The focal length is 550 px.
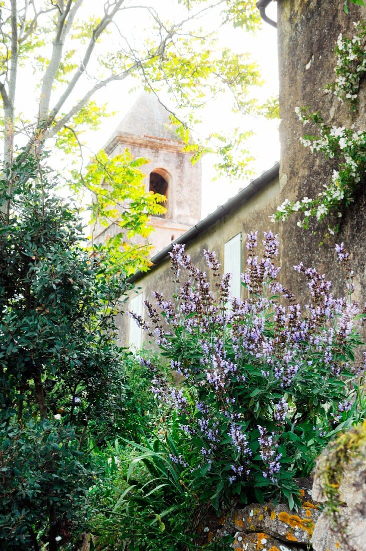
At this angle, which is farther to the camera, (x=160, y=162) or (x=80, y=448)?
(x=160, y=162)

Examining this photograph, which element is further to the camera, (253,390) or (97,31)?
(97,31)

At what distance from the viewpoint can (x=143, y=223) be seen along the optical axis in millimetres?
10195

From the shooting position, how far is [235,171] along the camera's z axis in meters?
9.68

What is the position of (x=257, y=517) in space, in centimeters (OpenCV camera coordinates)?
(40, 131, 299)

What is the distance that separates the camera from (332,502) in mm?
1271

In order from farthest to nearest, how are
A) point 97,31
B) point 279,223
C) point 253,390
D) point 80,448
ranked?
point 97,31 > point 279,223 > point 80,448 > point 253,390

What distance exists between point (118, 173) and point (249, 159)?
2450 millimetres

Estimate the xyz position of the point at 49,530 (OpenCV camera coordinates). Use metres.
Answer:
(-0.79, 1.51, 3.27)

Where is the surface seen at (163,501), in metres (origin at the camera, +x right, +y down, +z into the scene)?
(-0.13, 1.50, 3.69)

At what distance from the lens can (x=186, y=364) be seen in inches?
125

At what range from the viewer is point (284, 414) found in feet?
9.84

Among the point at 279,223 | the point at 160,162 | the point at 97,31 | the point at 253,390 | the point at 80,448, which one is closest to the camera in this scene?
the point at 253,390

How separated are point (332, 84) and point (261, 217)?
3223 millimetres

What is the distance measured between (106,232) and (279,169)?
13.7 m

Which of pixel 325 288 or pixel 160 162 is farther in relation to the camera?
pixel 160 162

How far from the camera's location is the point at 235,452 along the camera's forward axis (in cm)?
294

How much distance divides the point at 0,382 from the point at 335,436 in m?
1.94

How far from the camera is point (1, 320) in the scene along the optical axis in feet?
11.0

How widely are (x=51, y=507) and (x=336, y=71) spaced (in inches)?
176

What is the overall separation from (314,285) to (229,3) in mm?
7531

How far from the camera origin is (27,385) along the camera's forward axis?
11.8ft

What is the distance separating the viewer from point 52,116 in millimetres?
4426
